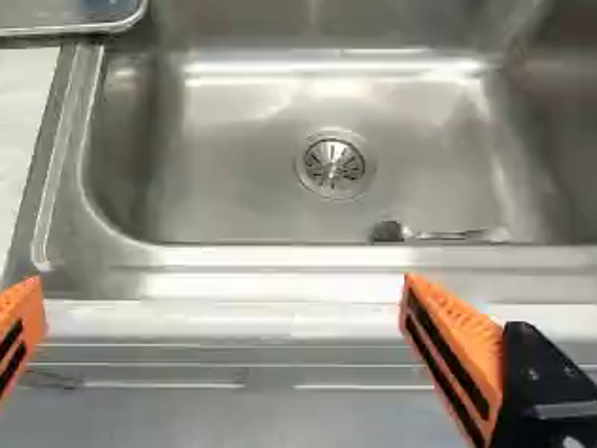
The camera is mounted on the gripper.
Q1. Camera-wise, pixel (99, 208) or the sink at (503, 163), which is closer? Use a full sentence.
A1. The nearer to the camera, of pixel (99, 208) and the sink at (503, 163), is pixel (99, 208).

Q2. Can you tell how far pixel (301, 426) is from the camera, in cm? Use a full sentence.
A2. From where the picture was taken, pixel (301, 426) is about 106.9 cm away.

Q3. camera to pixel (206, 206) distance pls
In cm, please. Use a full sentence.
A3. Along the camera's viewing axis, pixel (206, 206) is 59.0 cm out.

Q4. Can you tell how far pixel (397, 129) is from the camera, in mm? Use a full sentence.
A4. Measured from the camera, pixel (397, 129) is 673 mm away.

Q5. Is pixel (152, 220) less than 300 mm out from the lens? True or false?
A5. false

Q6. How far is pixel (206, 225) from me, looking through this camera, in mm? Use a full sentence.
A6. Pixel (206, 225) has a depth from the camera of 580 mm.

